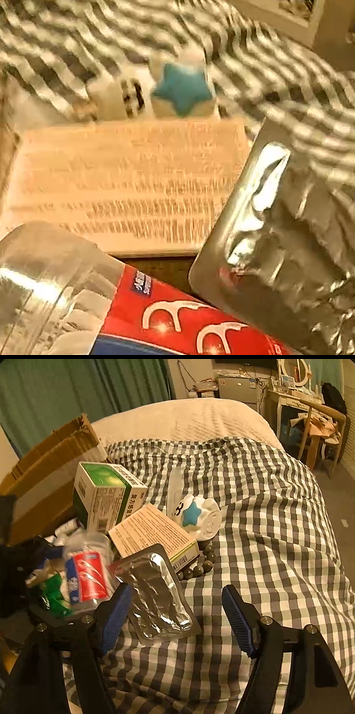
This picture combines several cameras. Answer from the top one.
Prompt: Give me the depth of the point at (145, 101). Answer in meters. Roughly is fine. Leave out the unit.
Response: 0.19

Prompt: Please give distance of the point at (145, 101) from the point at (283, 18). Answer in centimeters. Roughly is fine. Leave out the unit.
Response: 212

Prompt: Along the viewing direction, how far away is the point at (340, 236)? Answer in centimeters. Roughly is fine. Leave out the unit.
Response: 15

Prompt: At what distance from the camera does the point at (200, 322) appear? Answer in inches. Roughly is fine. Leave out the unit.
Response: 3

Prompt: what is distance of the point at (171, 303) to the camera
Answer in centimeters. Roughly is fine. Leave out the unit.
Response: 9

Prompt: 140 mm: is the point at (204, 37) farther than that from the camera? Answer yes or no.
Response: Yes

